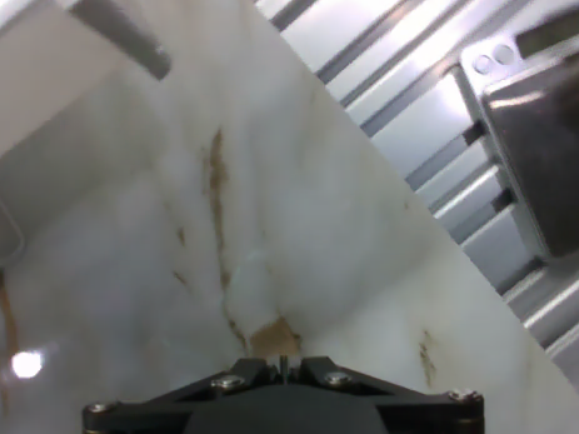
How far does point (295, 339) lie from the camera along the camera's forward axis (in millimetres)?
330

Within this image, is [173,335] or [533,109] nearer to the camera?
[533,109]

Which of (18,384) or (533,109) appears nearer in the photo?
(533,109)

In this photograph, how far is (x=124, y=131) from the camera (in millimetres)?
331

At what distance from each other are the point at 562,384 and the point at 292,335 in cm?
15.6

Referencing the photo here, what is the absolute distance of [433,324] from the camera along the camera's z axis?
1.071 feet

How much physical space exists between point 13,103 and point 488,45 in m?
0.243

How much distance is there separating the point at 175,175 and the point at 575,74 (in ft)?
0.752

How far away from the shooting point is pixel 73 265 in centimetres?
33.6

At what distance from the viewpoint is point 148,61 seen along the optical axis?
0.684 ft

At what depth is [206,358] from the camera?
1.096 ft

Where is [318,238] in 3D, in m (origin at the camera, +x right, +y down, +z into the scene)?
(0.017, 0.012, 0.328)

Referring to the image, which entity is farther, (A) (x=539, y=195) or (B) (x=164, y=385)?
(B) (x=164, y=385)

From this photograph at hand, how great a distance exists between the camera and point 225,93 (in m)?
0.327

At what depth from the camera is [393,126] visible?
325 mm

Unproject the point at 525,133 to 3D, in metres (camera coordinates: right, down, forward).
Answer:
(0.129, -0.046, 0.308)

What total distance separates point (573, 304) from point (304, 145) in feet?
0.586

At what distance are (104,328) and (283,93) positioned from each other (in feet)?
0.569

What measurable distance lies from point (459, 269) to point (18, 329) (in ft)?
0.858

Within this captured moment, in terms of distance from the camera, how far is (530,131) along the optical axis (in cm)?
30.8

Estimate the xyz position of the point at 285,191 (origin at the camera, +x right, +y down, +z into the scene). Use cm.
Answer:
(-0.2, -1.5, 32.7)
